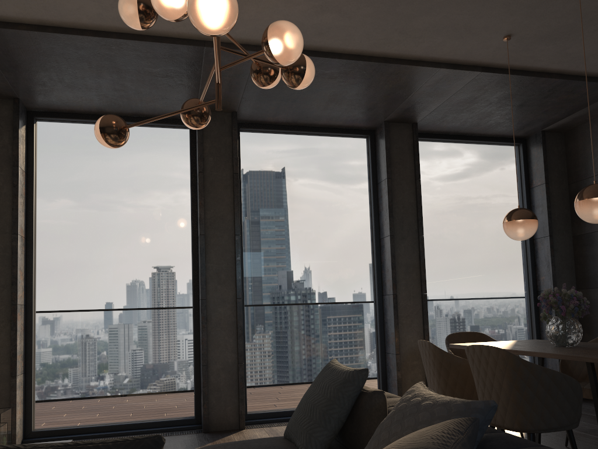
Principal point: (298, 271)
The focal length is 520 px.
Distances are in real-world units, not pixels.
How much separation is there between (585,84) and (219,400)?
4.38 m

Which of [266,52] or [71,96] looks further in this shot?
[71,96]

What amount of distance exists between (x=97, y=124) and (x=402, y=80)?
2684 millimetres

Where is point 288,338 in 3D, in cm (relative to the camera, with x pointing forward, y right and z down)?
(522, -10, 67)

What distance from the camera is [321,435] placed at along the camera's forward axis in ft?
7.64

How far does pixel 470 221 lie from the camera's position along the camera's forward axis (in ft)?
19.2

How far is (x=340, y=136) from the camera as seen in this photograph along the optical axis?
555 centimetres

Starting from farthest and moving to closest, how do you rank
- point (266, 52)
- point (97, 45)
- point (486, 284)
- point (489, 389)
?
point (486, 284) > point (97, 45) > point (489, 389) > point (266, 52)

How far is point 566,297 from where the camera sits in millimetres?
3256

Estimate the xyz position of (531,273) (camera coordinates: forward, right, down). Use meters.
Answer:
(5.94, 2.67, 0.02)

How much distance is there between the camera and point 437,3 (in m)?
3.42

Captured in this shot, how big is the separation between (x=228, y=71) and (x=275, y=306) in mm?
2256

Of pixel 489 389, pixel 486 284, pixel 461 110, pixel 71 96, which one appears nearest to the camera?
pixel 489 389

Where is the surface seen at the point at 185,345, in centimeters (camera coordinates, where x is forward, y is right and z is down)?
(497, -109, 71)

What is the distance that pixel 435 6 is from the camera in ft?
11.3

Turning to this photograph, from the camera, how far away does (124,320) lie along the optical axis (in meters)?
4.85

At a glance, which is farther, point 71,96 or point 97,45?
point 71,96

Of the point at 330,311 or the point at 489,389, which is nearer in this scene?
the point at 489,389

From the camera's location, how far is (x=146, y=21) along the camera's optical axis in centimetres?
252

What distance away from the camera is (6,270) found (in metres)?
4.41

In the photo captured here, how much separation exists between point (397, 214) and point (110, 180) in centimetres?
287

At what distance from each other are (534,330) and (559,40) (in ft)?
10.5

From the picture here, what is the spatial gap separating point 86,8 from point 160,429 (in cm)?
345
